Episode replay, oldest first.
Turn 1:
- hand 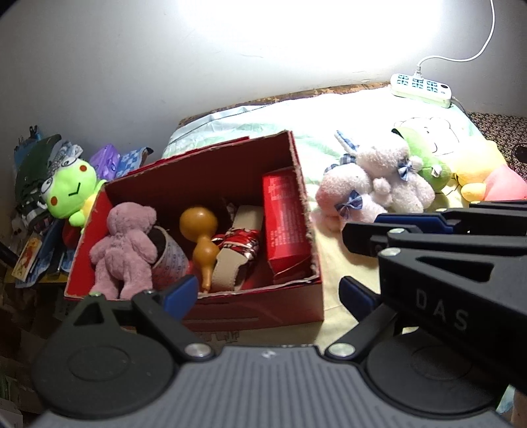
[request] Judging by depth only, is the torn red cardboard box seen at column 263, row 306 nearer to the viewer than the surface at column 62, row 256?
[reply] yes
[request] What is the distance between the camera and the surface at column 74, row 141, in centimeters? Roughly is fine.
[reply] approx. 66 centimeters
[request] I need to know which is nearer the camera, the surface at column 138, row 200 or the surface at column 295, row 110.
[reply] the surface at column 138, row 200
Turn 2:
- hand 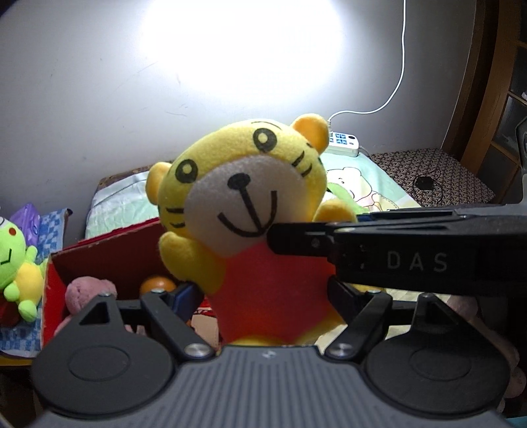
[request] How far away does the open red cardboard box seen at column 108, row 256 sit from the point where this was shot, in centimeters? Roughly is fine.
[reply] approx. 27 centimeters
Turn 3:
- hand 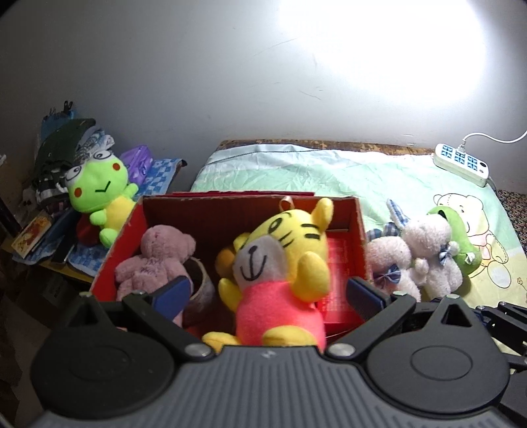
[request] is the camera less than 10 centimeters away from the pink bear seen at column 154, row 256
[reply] no
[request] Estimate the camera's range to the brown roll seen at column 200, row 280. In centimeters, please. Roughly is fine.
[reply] approx. 31 centimeters
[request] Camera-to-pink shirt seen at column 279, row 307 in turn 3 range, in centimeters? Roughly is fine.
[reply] approx. 21 centimeters
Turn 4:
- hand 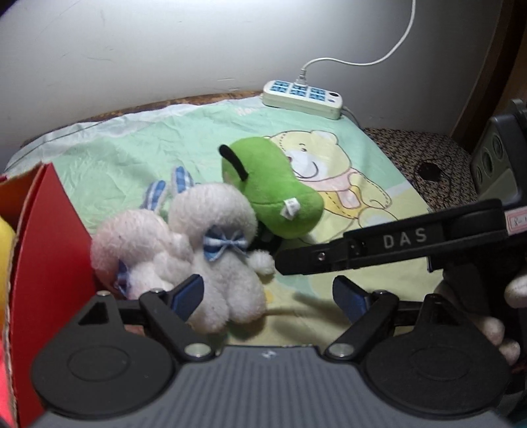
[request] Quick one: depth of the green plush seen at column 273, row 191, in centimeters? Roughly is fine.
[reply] approx. 22 centimeters
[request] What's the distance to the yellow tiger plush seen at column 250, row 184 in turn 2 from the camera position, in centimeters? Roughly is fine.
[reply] approx. 14 centimeters
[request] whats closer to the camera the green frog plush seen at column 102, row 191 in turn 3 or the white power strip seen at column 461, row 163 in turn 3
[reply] the green frog plush
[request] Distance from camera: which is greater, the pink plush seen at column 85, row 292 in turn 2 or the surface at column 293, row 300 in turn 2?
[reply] the pink plush seen at column 85, row 292 in turn 2
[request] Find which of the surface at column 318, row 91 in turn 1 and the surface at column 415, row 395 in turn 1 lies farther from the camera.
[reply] the surface at column 318, row 91 in turn 1
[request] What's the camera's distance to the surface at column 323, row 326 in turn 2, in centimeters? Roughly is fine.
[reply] approx. 14 centimeters
